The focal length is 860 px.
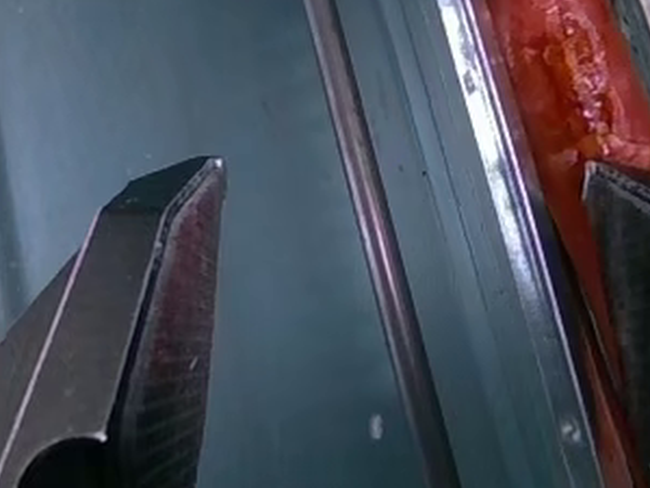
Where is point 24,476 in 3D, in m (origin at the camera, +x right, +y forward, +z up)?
(-0.021, 0.060, -0.016)

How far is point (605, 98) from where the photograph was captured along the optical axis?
0.353 feet

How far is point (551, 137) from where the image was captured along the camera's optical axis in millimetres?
109

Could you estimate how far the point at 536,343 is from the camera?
0.338 ft

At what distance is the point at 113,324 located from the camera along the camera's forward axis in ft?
0.23

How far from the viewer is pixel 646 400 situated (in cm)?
8.8

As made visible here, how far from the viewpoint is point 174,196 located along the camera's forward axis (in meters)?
0.09

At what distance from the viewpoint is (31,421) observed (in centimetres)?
6.3

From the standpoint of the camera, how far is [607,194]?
0.10 m

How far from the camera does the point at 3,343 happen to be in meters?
0.07
